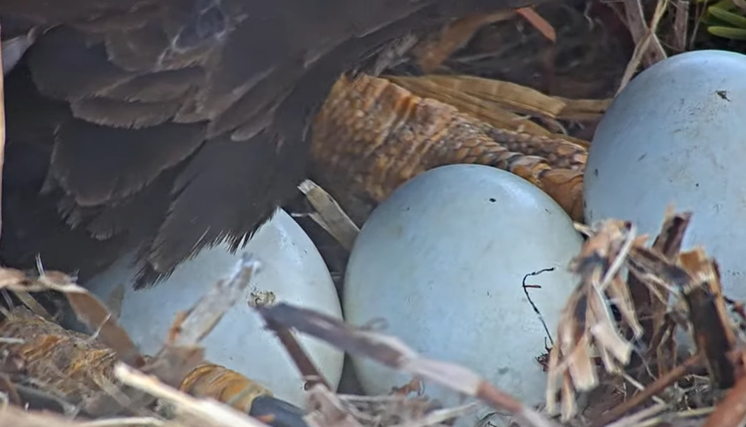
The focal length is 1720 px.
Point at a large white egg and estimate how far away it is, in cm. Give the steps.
Location: (242, 320)
Opposite edges: (86, 286), (341, 314)
Size in pixels = sqrt((341 - 86)^2 + (314 - 286)^2) = 257 px
True size ≈ 6.6 cm
Distance from the camera = focal length * true size / size in pixels = 1720 * 6.6 / 257 = 44.2 cm
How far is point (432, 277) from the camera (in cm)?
43.7
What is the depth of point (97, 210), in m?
0.434
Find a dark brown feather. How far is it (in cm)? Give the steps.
Location: (118, 158)
Opposite edges: (52, 172), (201, 140)
Size in pixels = sqrt((201 - 52)^2 + (172 - 140)^2) = 152 px
True size ≈ 3.8 cm
Distance from the camera = focal length * true size / size in pixels = 1720 * 3.8 / 152 = 43.0 cm
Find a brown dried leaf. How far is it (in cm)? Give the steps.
Location: (593, 315)
Opposite edges: (566, 418), (617, 220)
Size in pixels = sqrt((617 - 566)^2 + (418 - 220)^2) = 204 px
True size ≈ 4.2 cm
Distance from the camera = focal length * true size / size in pixels = 1720 * 4.2 / 204 = 35.4 cm
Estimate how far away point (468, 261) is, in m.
0.435
